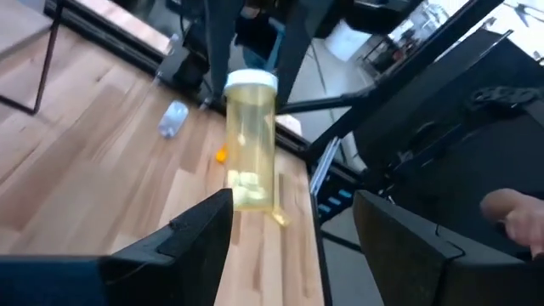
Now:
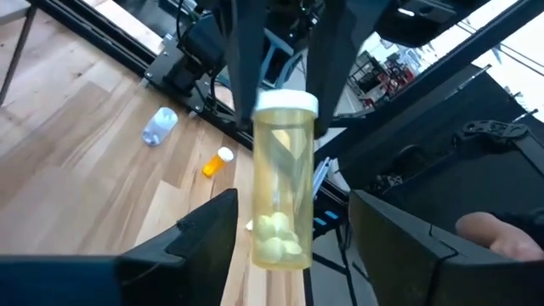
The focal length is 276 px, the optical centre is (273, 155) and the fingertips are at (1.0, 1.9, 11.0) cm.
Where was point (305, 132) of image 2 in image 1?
[267, 105]
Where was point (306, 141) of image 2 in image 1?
[268, 114]
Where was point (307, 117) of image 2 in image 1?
[267, 92]
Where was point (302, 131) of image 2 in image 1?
[264, 105]
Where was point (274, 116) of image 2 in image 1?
[240, 93]
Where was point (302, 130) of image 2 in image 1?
[263, 104]
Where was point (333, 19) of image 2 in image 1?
[285, 11]
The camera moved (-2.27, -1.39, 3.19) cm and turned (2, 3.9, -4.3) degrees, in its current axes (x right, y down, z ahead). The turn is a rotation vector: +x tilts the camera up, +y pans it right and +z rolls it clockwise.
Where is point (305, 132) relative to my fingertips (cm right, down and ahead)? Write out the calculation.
Match in image 1: (267, 105)
Lens distortion: small
With the camera's turn undone = (267, 105) rotated by (-2, -3.9, 4.3) degrees = (252, 114)
Disparity in x = 252 - 305 = -53 px
Pixels from centre = 252 - 273 = -21 px
Depth = (focal length * move right - pixels from centre * move ahead) / disparity = (276 * (-2.27) - (-21) * 3.19) / (-53) = (-626.52 - (-66.99)) / (-53) = -559.53 / (-53) = 10.6 cm
Right of the camera = (x - centre x) * depth / focal length = (305 - 273) * 10.6 / 276 = 1.2 cm
Down from the camera = (y - centre y) * depth / focal length = (132 - 155) * 10.6 / 276 = -0.9 cm
From the fingertips = (right, down, depth) - fingertips = (1.2, -0.9, 10.6) - (1.0, 1.9, 11.0) = (0.2, -2.8, -0.4) cm
Between the fingers? no
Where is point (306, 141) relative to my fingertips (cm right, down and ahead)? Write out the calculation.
Match in image 1: (268, 114)
Lens distortion: small
With the camera's turn undone = (268, 114) rotated by (-2, -3.9, 4.3) degrees = (252, 123)
Disparity in x = 252 - 306 = -54 px
Pixels from centre = 252 - 273 = -21 px
Depth = (focal length * move right - pixels from centre * move ahead) / disparity = (276 * (-2.27) - (-21) * 3.19) / (-54) = (-626.52 - (-66.99)) / (-54) = -559.53 / (-54) = 10.4 cm
Right of the camera = (x - centre x) * depth / focal length = (306 - 273) * 10.4 / 276 = 1.2 cm
Down from the camera = (y - centre y) * depth / focal length = (141 - 155) * 10.4 / 276 = -0.5 cm
From the fingertips = (right, down, depth) - fingertips = (1.2, -0.5, 10.4) - (1.0, 1.9, 11.0) = (0.2, -2.4, -0.6) cm
Between the fingers? no
